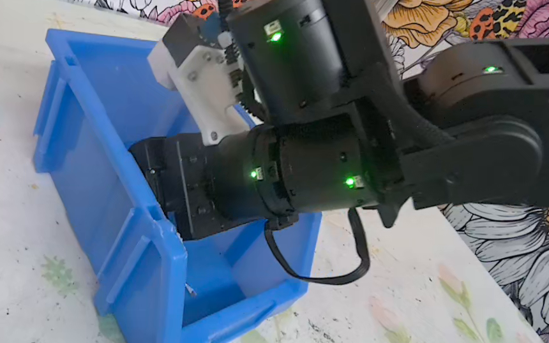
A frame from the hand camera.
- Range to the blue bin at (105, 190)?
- It's about 11.6 inches away.
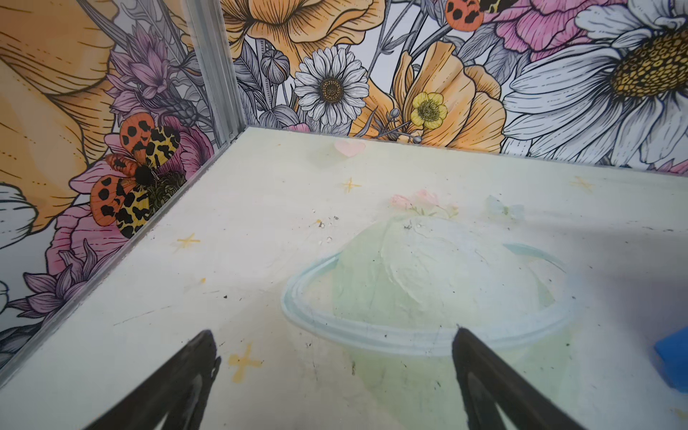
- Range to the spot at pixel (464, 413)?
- It's about 6.2 inches away.
